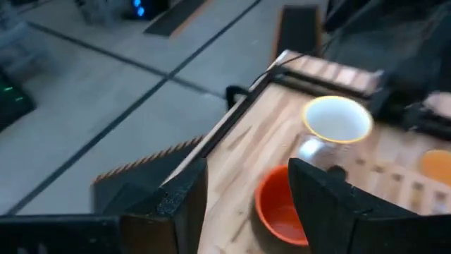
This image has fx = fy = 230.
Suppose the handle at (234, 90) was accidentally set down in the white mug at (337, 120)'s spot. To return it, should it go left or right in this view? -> left
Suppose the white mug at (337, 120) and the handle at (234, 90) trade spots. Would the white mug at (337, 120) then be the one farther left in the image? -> yes
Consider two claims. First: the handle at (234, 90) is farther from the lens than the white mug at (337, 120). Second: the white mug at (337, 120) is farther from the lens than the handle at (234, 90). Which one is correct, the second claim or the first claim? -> the first claim
